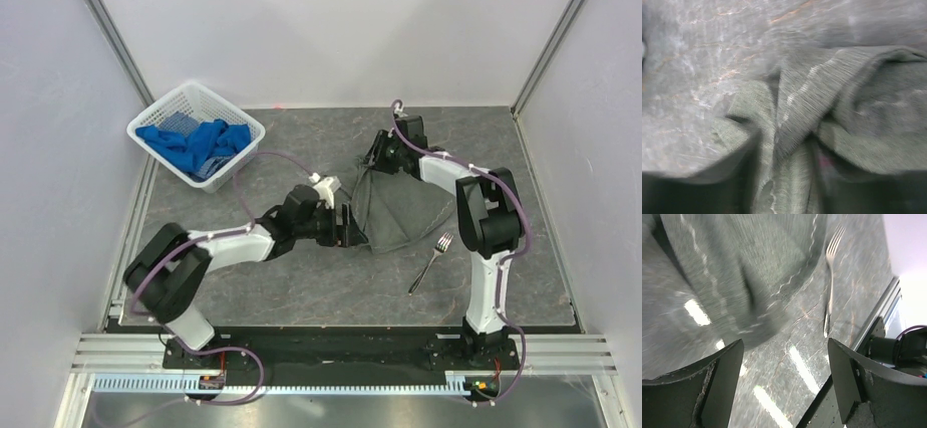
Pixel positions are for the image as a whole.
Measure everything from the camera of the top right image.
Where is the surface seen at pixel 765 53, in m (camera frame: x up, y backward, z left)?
(0.056, -0.210, 0.020)

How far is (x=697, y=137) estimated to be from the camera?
0.301 meters

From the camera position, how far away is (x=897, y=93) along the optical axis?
132 millimetres

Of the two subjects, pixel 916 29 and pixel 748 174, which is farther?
pixel 916 29

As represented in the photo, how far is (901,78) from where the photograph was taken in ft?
0.431

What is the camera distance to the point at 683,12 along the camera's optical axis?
28.1 cm

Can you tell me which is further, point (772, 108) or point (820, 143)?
point (772, 108)

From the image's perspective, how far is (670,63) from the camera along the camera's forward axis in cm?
31.8

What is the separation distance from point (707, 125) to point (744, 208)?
221 millimetres

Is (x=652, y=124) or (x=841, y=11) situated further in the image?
(x=652, y=124)

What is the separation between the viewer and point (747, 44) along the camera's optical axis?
22.2 cm

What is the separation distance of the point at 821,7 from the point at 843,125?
0.103 metres

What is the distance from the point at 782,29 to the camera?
0.639 ft

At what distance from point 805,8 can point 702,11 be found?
0.495ft

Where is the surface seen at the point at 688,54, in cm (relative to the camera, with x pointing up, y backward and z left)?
(7.4, -28.6, 13.6)

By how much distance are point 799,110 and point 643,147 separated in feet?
1.389

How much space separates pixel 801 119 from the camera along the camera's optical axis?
133 millimetres
